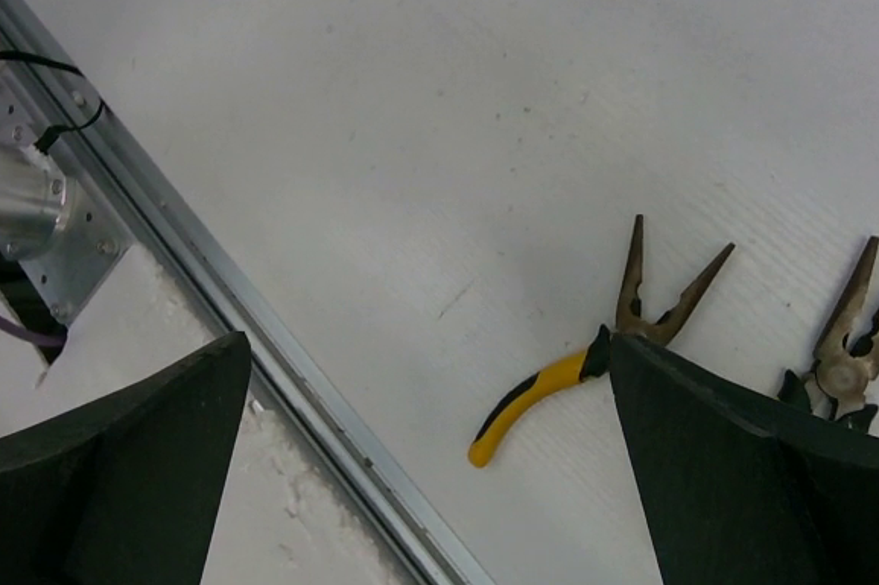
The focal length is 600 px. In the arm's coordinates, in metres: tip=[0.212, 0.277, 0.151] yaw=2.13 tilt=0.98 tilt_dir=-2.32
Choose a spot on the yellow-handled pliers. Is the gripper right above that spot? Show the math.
Yellow-handled pliers: at (590, 363)
Spot straight below the gripper: (549, 328)
Error right in the picture ≈ 0.020 m
Error up in the picture ≈ -0.016 m
Picture right, in the arm's axes = (cos(yaw), sin(yaw)) = (cos(2.13), sin(2.13)) = (-0.531, 0.848)
Picture up, in the arm's axes = (-sin(yaw), cos(yaw)) = (-0.848, -0.531)
Move = error right · picture right + error up · picture up = 0.020 · (-0.531, 0.848) + (-0.016) · (-0.848, -0.531) = (0.003, 0.025) m
New position = tip + move = (0.212, 0.277) + (0.003, 0.025) = (0.215, 0.302) m
Length of the move = √(0.003² + 0.025²) = 0.025 m
Lined up (within 0.02 m)? 0.025 ≥ 0.02, so no
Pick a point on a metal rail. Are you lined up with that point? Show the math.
Metal rail: at (101, 155)
Spot straight below the gripper: (549, 328)
Error right in the picture ≈ -0.314 m
Error up in the picture ≈ 0.122 m
Picture right, in the arm's axes = (cos(yaw), sin(yaw)) = (cos(2.13), sin(2.13)) = (-0.531, 0.848)
Picture up, in the arm's axes = (-sin(yaw), cos(yaw)) = (-0.848, -0.531)
Move = error right · picture right + error up · picture up = -0.314 · (-0.531, 0.848) + 0.122 · (-0.848, -0.531) = (0.063, -0.331) m
New position = tip + move = (0.212, 0.277) + (0.063, -0.331) = (0.275, -0.054) m
Length of the move = √(0.063² + (-0.331)²) = 0.337 m
Lined up (within 0.02 m)? 0.337 ≥ 0.02, so no
